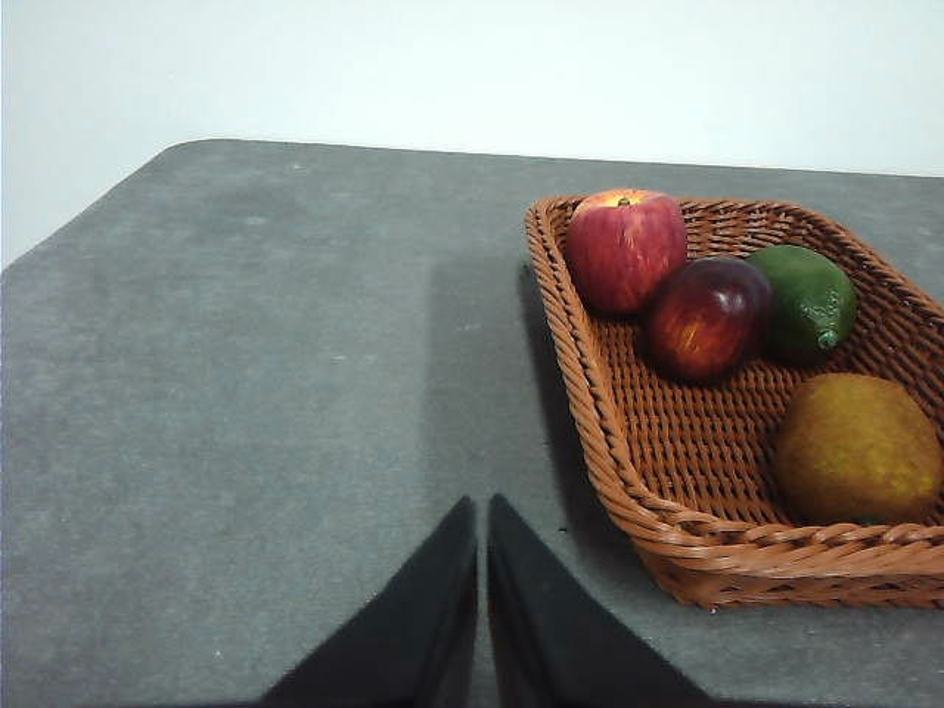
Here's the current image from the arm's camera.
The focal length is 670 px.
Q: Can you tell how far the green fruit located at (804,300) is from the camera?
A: ~34.5 cm
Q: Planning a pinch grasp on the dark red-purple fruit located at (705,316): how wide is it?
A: ~6.8 cm
